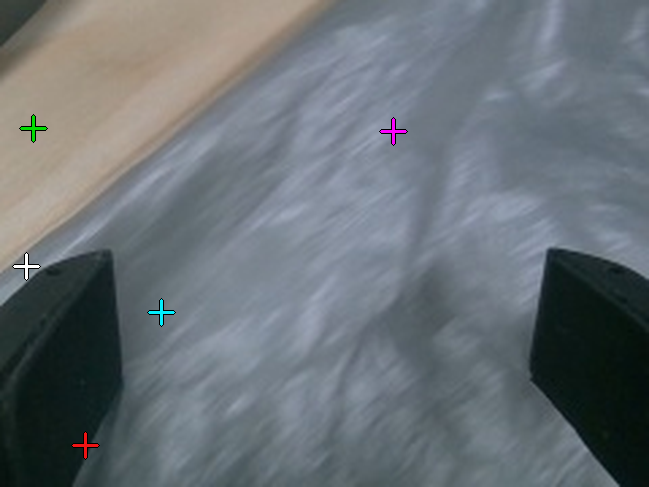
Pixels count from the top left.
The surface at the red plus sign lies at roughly 3.0 inches from the camera.
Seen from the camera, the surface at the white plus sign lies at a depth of 4.2 inches.
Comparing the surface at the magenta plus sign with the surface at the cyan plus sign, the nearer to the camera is the surface at the cyan plus sign.
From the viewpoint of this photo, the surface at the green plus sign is 4.6 inches away.
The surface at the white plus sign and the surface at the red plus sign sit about 1.8 inches from each other.
